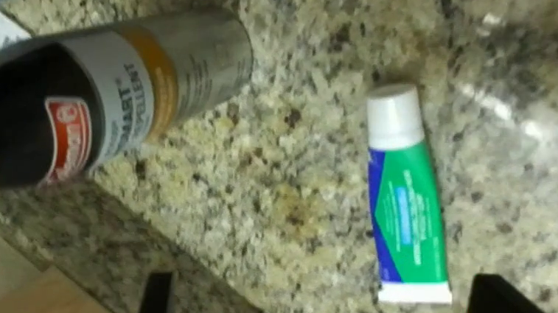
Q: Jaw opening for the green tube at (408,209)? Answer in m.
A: approximately 0.032 metres
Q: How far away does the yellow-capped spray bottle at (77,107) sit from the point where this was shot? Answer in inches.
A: approximately 6.8 inches
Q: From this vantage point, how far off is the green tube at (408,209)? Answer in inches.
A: approximately 10.4 inches
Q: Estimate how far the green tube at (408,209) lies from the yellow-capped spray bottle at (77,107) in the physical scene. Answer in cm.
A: approximately 16.6 centimetres
